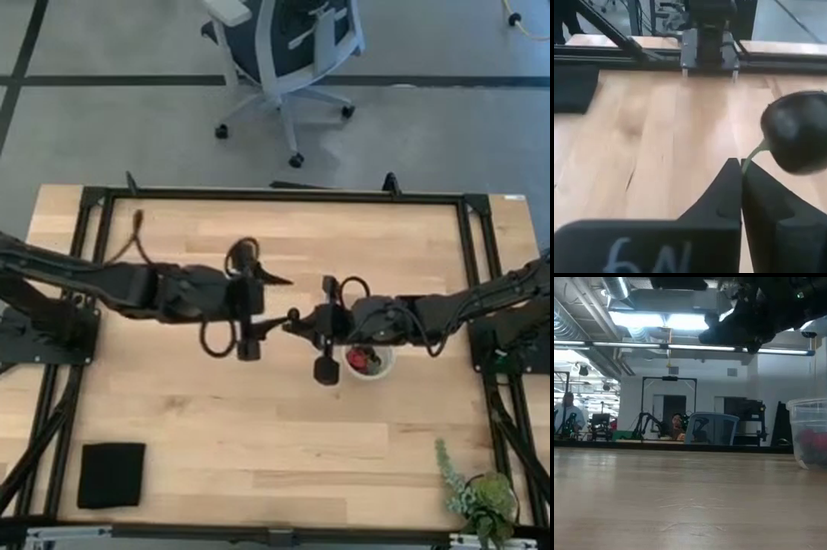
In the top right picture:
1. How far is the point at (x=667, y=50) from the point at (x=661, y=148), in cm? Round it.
30 centimeters
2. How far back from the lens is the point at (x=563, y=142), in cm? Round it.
37 centimeters
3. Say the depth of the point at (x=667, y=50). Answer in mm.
567 millimeters
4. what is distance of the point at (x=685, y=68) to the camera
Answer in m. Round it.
0.51 meters
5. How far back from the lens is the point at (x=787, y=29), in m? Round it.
3.15 meters
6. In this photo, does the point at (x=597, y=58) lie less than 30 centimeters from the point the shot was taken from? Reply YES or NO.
NO
